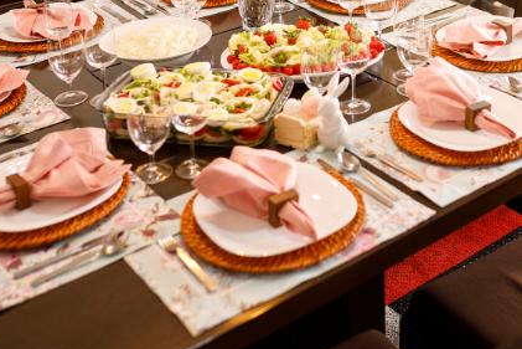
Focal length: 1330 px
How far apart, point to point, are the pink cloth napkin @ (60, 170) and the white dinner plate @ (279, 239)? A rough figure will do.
0.4 m
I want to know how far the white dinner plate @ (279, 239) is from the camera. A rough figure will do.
2.3 m
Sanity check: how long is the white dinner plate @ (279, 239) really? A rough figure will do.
0.3 m
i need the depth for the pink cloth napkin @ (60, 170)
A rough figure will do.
2.4 m
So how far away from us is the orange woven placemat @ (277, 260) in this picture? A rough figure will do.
2.2 m
